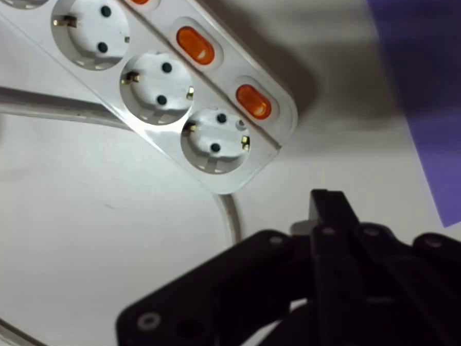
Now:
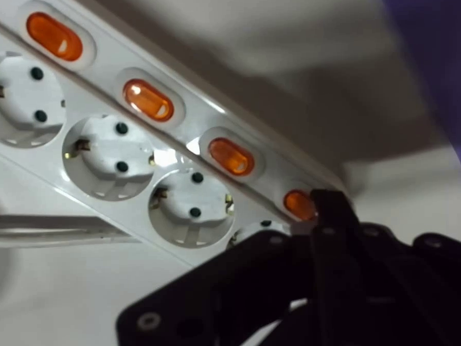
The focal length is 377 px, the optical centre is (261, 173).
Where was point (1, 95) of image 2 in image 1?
out of view
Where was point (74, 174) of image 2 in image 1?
[59, 40]
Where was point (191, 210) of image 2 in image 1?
[159, 96]
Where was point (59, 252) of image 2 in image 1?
[40, 127]
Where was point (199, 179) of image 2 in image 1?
[169, 69]
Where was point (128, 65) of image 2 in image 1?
out of view
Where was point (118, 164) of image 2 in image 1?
[99, 43]
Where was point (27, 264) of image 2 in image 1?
[11, 135]
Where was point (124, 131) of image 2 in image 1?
[107, 13]
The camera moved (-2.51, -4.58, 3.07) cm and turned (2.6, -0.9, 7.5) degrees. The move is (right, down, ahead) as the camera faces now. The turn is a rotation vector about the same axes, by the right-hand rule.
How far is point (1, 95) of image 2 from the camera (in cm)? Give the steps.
Same point in image 1: out of view, so can't triangulate
Depth ≈ 16.7 cm
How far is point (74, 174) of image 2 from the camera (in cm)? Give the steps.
Same point in image 1: (59, 40)
Lens distortion: small
Corrected for the turn = (59, 40) rotated by (-2.6, 0.9, -7.5) degrees = (55, 86)
Disparity in y = 86 − 174 = -88 px
Pixels from centre = 86 − 173 = -87 px
Depth = (focal length × move down − pixels from centre × move ahead) / disparity = (377 × (-4.58) − (-87) × 3.07) / (-88) = (-1726.66 − (-267.09)) / (-88) = -1459.57 / (-88) = 16.6 cm
